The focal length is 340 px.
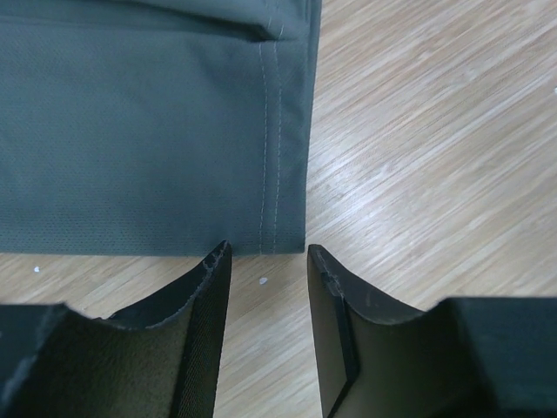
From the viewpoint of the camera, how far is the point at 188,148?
15.2cm

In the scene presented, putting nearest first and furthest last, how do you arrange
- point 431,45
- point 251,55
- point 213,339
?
point 213,339 < point 251,55 < point 431,45

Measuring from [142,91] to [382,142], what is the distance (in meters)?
0.114

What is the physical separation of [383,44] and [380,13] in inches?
0.57

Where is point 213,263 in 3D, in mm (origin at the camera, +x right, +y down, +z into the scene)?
(-23, 19, 122)

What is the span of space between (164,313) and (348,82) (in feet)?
0.440

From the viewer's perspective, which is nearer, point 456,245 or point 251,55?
point 251,55

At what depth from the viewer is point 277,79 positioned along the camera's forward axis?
14.8 centimetres

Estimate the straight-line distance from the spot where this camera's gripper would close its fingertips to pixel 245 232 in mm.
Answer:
17

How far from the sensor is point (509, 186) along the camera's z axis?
18.1cm

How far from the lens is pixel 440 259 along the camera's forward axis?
0.588 ft

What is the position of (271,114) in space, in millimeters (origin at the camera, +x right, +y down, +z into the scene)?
(-4, -43, 152)

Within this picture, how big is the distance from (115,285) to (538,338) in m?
0.161

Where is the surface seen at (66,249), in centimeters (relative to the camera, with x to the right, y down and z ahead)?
(-9.4, 1.7, 15.0)

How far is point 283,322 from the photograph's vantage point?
0.558 feet

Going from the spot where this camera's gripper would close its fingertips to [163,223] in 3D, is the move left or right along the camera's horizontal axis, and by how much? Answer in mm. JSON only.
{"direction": "left", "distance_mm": 49}

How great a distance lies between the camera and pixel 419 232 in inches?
6.93

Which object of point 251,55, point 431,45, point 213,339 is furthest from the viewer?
point 431,45

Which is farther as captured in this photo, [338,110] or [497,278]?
[497,278]

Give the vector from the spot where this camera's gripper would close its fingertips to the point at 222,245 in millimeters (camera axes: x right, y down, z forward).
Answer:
(-22, -3, 1)

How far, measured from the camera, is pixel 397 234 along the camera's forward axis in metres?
0.174

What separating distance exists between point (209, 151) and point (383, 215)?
0.298 feet

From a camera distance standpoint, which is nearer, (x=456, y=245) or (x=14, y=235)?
(x=14, y=235)

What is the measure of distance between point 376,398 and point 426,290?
131mm

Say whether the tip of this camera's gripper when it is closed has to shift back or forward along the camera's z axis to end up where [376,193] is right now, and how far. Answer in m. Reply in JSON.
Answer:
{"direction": "forward", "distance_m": 0.021}

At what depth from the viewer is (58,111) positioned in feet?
0.476

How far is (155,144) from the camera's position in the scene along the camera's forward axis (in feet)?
0.493
